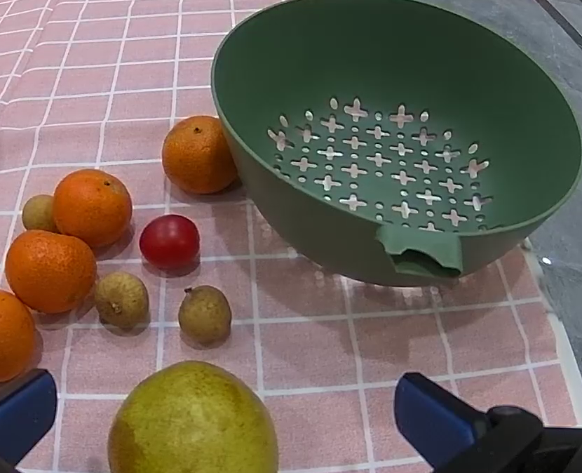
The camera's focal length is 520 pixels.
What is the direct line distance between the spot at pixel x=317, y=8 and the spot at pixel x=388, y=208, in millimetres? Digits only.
131
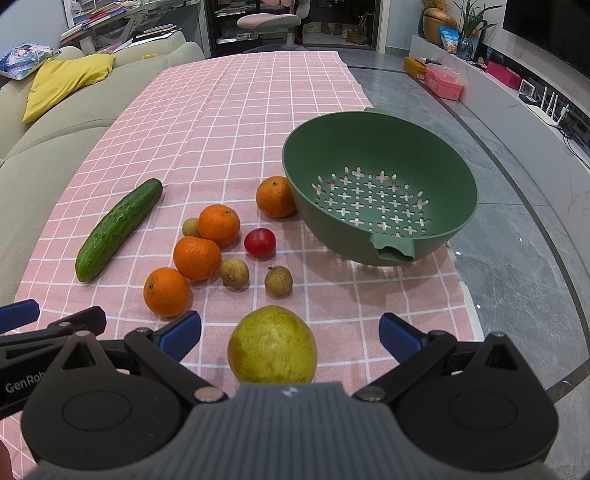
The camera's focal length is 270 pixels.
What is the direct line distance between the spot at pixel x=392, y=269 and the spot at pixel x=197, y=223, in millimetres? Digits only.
204
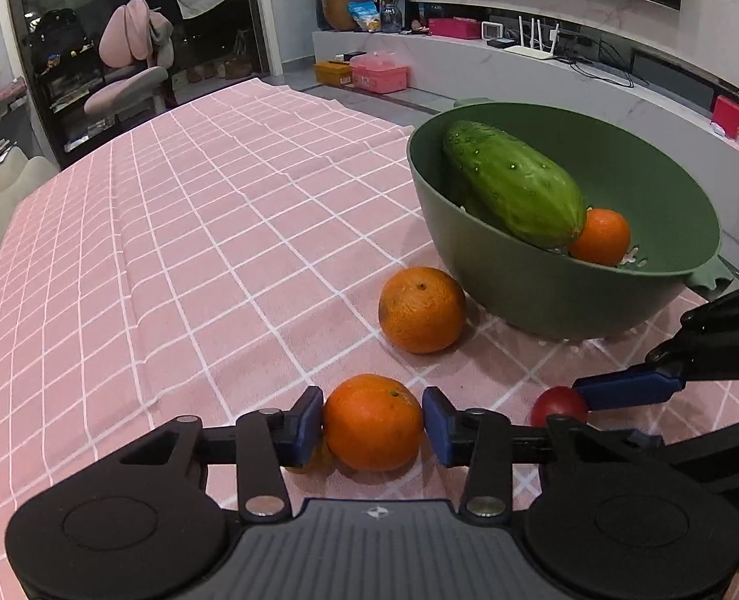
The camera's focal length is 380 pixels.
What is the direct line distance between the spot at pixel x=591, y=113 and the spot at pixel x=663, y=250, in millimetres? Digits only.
1280
